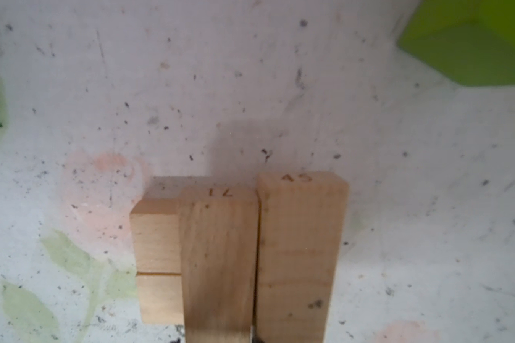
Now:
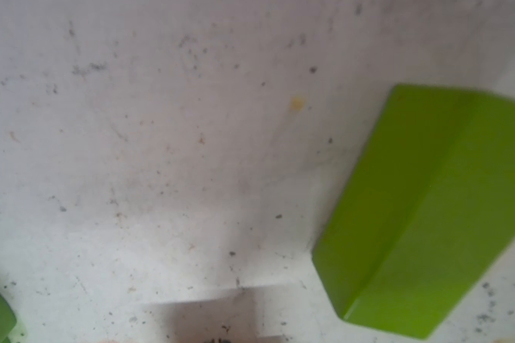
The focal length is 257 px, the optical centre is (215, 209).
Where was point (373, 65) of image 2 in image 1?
out of view
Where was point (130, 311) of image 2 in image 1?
[153, 105]
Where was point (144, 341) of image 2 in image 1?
[159, 162]
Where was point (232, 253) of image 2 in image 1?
[303, 23]
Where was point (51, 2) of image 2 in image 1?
out of view
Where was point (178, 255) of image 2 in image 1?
[236, 16]
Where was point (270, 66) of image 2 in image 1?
out of view
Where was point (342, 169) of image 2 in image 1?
out of view
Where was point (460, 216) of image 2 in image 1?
out of view
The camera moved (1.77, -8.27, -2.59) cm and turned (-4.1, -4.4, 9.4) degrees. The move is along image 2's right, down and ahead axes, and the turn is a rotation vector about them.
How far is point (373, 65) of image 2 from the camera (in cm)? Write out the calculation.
Same point in image 1: out of view, so can't triangulate
Depth ≈ 7.2 cm
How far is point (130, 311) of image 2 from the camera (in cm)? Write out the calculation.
Same point in image 1: (153, 105)
Lens distortion: small, but non-square pixels can throw off triangulation
Depth ≈ 11.9 cm
